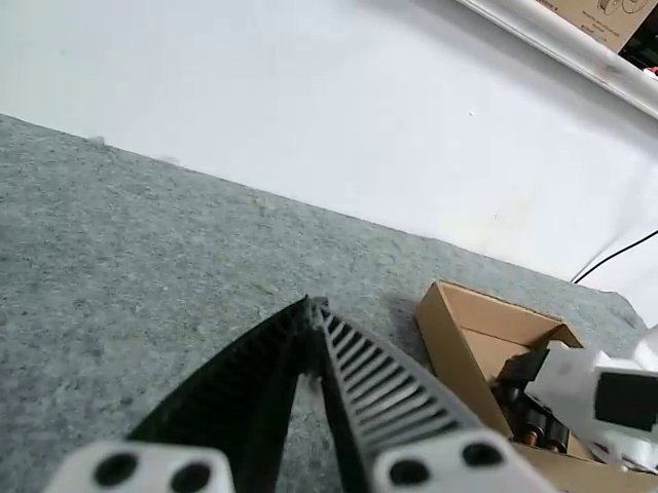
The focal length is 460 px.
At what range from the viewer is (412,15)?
422mm

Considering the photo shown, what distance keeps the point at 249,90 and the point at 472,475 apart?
409mm

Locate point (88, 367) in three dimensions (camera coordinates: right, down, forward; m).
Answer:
(-0.123, 0.061, 0.239)

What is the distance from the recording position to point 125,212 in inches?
13.97

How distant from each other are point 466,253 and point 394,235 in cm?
11.4

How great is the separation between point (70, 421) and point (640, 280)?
818 millimetres

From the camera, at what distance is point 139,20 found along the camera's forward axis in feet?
1.224

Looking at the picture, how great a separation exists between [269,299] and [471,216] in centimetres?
33.2

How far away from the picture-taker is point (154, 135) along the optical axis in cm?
42.8

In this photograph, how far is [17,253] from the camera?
10.93 inches

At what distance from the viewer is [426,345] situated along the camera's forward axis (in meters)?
0.383

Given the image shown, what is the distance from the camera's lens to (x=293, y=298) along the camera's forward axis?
0.360 metres

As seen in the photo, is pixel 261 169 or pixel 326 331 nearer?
pixel 326 331

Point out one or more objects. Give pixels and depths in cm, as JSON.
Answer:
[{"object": "box", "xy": [482, 318], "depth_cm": 43.0}]

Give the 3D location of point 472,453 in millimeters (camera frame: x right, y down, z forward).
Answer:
(23, 33, 76)

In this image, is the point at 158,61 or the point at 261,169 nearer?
the point at 158,61

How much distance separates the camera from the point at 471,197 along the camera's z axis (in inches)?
22.15

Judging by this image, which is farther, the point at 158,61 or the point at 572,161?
the point at 572,161
